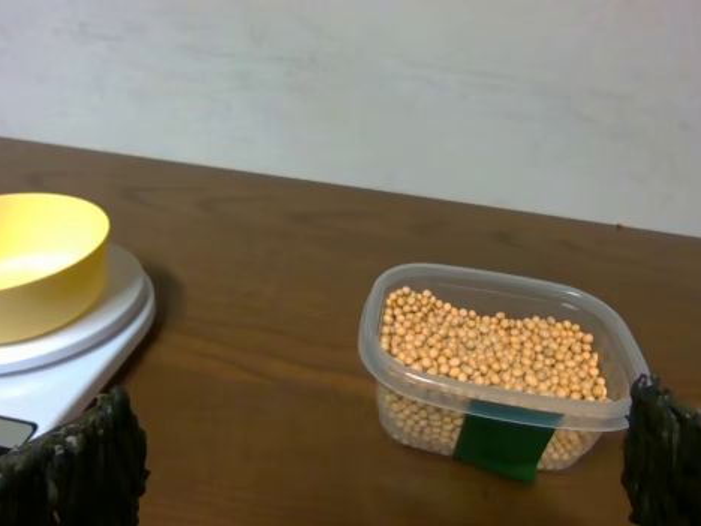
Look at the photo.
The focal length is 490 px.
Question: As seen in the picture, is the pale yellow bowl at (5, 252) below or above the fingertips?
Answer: above

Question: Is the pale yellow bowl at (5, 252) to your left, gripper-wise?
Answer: yes

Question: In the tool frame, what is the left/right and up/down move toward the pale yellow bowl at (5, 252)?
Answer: 10.0 inches left; 2.2 inches down

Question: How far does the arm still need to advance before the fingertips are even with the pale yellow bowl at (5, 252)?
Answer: around 9.0 inches

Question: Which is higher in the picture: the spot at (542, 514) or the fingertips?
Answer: the fingertips

